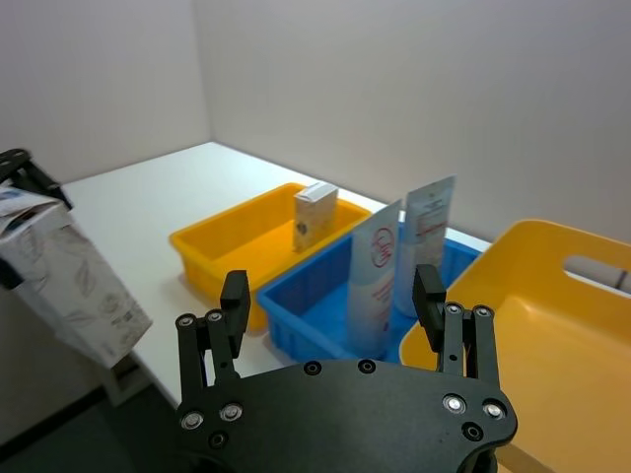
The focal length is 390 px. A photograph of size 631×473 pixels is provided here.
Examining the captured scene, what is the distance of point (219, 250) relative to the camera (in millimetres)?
574

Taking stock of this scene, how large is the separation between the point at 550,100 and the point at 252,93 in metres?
0.609

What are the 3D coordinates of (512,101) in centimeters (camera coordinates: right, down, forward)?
(27.2, -18.6, 53.7)

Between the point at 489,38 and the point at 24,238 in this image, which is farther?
the point at 489,38

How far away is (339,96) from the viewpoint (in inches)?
28.54

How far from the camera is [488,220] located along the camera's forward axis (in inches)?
25.02

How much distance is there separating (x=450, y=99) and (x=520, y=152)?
0.430 ft

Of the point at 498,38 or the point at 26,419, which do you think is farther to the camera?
the point at 26,419

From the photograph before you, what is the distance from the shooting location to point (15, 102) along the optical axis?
752 millimetres

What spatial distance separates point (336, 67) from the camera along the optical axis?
70.1cm

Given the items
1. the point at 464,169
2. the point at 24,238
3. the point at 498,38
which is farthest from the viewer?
the point at 464,169

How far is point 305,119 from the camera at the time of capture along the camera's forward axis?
2.652ft

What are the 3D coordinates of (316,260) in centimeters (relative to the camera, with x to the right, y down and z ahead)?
(0.0, 3.1, 46.7)

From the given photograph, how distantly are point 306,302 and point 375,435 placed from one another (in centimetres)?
38.1

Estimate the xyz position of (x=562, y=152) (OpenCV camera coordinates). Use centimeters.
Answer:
(33.3, -11.3, 52.2)

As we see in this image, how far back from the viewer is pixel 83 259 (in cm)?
19.8

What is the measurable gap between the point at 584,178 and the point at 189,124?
35.04 inches

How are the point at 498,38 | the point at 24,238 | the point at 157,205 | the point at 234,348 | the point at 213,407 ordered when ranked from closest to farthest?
the point at 213,407 < the point at 234,348 < the point at 24,238 < the point at 498,38 < the point at 157,205

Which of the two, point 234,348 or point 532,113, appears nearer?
point 234,348

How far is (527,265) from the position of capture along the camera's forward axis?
47.8 cm

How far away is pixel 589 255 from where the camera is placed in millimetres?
427

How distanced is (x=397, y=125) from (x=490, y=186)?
186mm

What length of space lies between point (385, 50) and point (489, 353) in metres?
0.599
